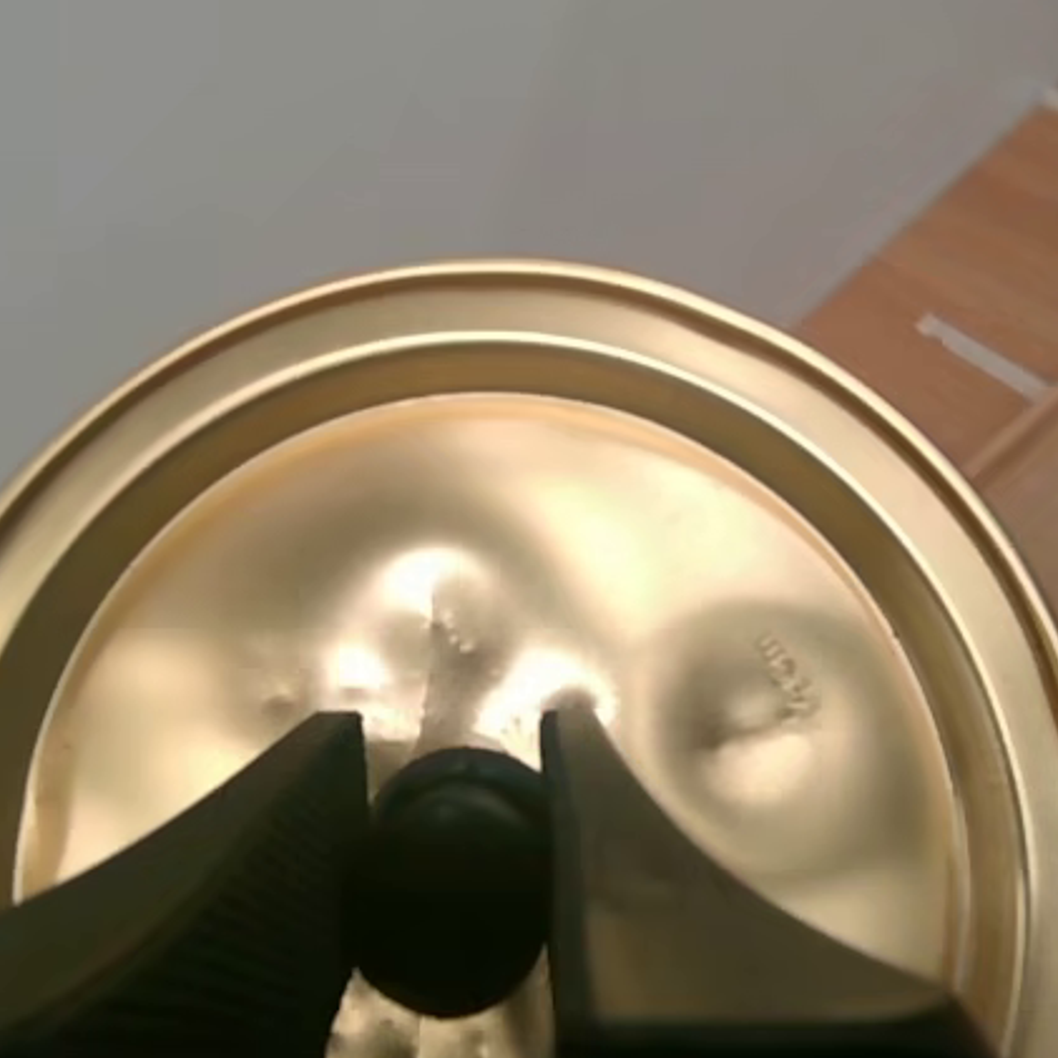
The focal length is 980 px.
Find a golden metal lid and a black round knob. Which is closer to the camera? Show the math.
Golden metal lid: at (448, 501), depth ≈ 14.7 cm
Black round knob: at (448, 898), depth ≈ 11.2 cm
Depths: 11.2 < 14.7
Closer: black round knob
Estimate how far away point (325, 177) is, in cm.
35.2
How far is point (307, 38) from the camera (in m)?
0.323
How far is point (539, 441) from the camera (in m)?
0.148
